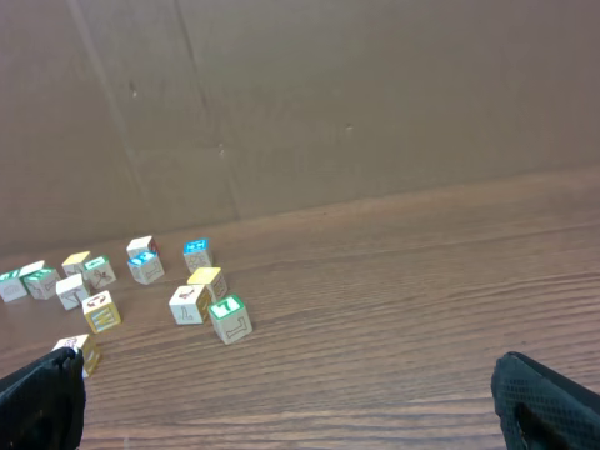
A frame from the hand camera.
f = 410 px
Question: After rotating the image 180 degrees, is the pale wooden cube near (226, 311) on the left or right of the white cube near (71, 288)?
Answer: left

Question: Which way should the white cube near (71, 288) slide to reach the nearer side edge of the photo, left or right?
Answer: left

